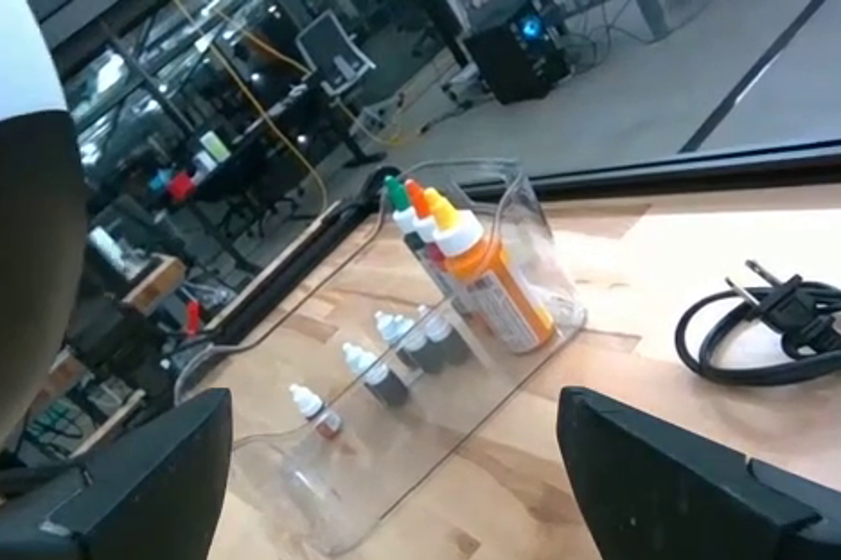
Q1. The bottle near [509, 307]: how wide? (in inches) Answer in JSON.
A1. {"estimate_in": 1}

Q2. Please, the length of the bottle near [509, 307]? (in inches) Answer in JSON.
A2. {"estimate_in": 4}

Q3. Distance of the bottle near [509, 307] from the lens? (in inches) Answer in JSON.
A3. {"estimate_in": 14}

